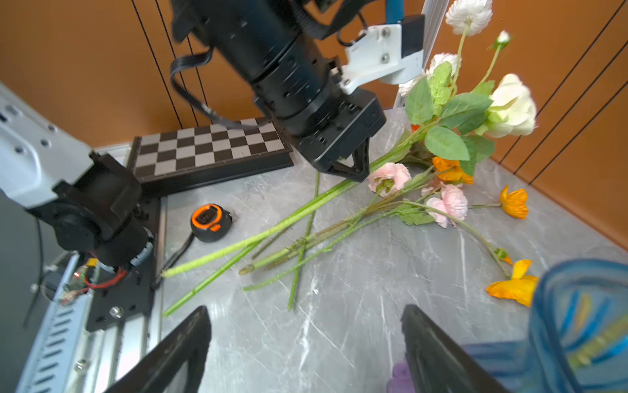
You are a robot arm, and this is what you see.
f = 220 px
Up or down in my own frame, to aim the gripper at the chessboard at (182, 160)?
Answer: down
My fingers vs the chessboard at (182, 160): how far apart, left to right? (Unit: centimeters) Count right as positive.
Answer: -24.2
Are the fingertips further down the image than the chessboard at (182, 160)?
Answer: yes
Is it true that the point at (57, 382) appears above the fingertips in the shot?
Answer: no
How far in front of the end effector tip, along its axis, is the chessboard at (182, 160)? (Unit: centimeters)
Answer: 35.7
